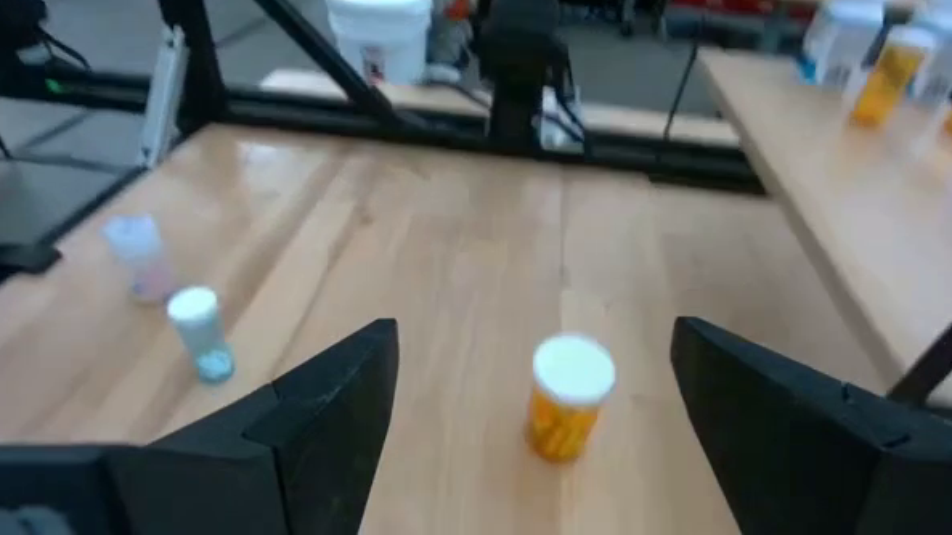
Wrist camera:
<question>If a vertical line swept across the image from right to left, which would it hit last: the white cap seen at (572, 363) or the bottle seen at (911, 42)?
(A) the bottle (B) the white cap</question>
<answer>(B)</answer>
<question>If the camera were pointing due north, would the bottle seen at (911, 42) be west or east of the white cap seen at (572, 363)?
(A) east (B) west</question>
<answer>(A)</answer>
